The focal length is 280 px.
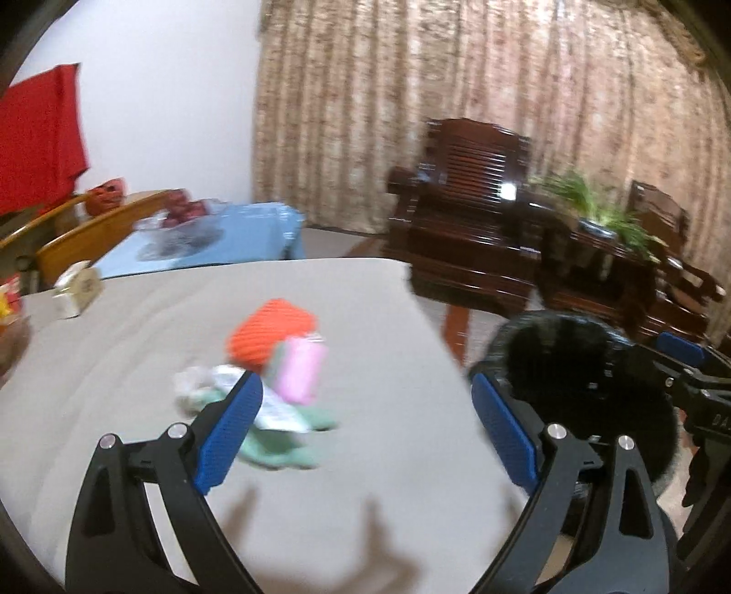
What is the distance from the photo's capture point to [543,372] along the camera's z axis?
38.6cm

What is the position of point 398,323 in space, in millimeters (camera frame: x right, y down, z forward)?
(42, 33, 392)

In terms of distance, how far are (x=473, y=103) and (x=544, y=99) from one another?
21.69 inches

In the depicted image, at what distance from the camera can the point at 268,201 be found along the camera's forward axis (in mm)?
2369

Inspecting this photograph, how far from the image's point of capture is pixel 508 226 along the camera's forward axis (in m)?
1.533

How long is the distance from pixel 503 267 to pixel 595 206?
783 millimetres

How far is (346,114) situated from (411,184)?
1.165 metres

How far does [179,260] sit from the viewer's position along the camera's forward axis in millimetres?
531

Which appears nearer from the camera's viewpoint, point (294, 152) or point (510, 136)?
point (510, 136)

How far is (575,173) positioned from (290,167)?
2.186 metres

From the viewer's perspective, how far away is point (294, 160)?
2127 mm

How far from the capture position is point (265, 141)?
211.8 centimetres

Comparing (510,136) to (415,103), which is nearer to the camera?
(510,136)

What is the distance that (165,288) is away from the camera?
43.0cm

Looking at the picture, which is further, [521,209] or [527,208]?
[521,209]

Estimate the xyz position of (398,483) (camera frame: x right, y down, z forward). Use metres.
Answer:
(0.025, 0.152, 0.196)

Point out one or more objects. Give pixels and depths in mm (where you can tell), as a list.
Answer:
- dark wooden armchair [466,219]: 1596 mm
- potted green plant [589,196]: 1173 mm
- white printed tag [274,406]: 219 mm
- white wall [173,91]
- pale green scrap [283,445]: 208 mm
- pink packet [301,372]: 266 mm

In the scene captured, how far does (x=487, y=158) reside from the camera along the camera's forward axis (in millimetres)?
1537
